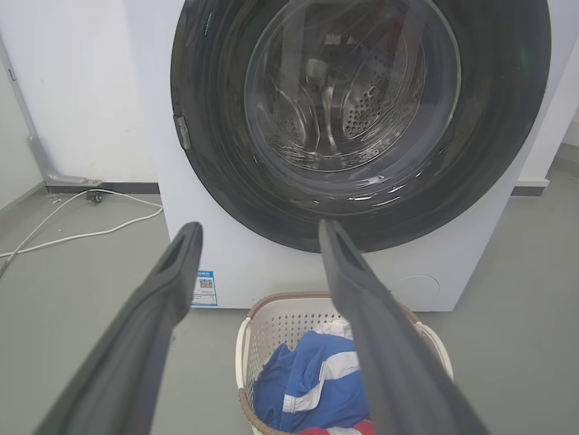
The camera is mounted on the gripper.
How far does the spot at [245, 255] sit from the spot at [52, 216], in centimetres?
Approximately 88.2 centimetres.
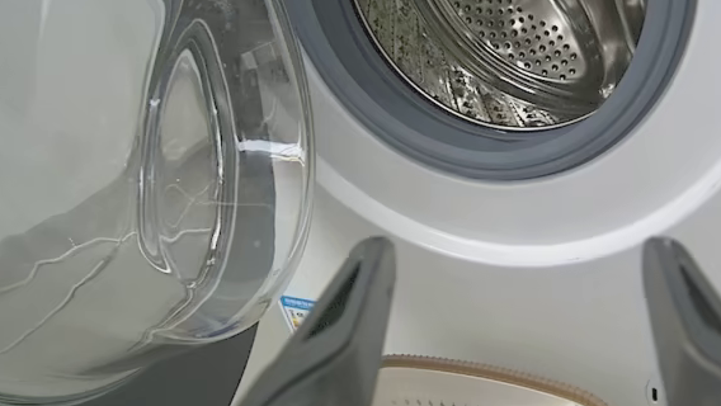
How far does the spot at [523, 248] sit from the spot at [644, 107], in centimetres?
Approximately 18.0 centimetres.
